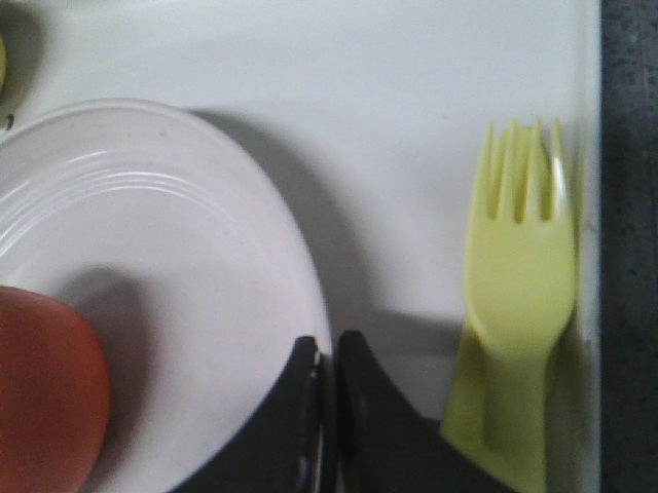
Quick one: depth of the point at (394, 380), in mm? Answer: 121 mm
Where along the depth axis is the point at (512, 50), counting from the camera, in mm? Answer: 134 mm
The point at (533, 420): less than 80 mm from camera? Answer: No
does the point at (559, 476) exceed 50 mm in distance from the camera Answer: Yes
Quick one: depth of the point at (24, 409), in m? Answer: 0.117 m
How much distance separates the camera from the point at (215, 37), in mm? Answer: 184 mm
